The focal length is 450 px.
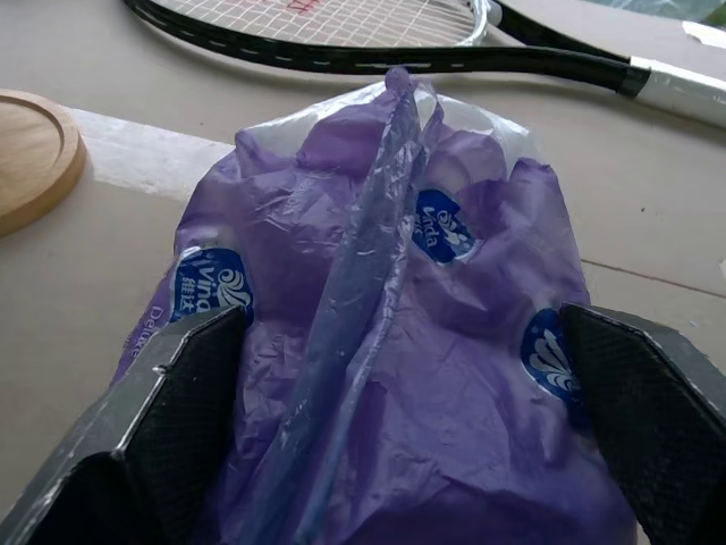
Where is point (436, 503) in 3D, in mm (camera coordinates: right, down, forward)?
(12, 36, 69)

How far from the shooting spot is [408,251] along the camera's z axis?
9.1cm

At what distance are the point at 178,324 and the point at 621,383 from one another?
0.079 meters

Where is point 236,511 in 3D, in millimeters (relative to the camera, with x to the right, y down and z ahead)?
(-19, 37, 68)

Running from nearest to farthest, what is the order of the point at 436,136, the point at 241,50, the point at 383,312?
the point at 383,312 < the point at 436,136 < the point at 241,50

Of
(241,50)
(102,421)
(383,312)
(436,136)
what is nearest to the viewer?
(102,421)

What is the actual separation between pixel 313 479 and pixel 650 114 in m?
0.276

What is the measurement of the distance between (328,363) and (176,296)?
4.2cm

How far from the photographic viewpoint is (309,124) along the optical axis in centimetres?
11.2

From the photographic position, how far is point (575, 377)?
9.5 centimetres

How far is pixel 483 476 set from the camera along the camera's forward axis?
0.238ft

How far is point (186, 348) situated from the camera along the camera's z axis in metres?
0.072

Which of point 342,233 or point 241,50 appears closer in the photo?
point 342,233

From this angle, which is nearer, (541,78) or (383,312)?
(383,312)

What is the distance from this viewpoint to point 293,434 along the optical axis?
0.070m

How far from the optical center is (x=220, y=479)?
73 millimetres

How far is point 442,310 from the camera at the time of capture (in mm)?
93

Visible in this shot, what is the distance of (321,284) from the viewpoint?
8.7 cm

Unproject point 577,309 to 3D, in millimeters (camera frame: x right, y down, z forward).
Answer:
(46, 8, 94)

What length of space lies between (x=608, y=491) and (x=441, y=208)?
66mm

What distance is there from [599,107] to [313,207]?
22.3 cm

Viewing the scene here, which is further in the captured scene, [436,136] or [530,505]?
[436,136]

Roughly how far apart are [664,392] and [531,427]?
24mm
